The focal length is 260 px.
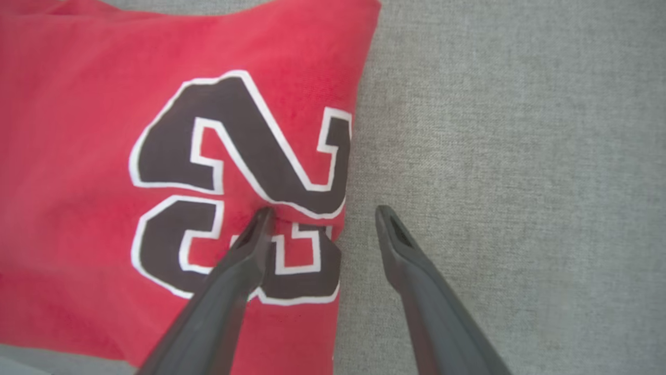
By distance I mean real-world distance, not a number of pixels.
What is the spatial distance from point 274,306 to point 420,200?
76 millimetres

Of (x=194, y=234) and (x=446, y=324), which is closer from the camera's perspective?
(x=446, y=324)

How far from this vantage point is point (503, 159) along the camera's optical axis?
4.35 inches

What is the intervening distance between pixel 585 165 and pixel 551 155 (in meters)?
0.016

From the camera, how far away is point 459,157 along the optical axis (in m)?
0.113

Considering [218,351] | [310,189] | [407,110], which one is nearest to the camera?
[218,351]

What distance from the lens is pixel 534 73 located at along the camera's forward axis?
0.362 feet

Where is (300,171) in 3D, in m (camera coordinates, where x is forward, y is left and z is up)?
(0.094, 0.012, 0.013)

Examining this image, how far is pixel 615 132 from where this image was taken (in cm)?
10.6

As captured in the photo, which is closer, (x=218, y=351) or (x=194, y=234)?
(x=218, y=351)

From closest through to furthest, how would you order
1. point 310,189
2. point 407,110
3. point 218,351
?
1. point 218,351
2. point 310,189
3. point 407,110

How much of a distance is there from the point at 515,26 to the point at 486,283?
0.117m

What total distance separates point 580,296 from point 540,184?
53mm

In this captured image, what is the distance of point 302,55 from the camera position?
0.273 feet

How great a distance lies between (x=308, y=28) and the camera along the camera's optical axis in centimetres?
8.3

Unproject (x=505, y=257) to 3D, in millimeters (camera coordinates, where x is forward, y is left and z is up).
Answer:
(110, -75, -22)

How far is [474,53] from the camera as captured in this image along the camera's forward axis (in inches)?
4.46

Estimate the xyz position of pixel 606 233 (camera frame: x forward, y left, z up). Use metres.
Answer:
(0.107, -0.120, -0.012)

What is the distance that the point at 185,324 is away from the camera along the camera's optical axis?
0.199ft

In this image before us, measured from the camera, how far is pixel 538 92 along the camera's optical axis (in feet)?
0.361

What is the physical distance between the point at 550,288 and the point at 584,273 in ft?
0.054

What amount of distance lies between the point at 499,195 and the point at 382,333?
8.1 cm
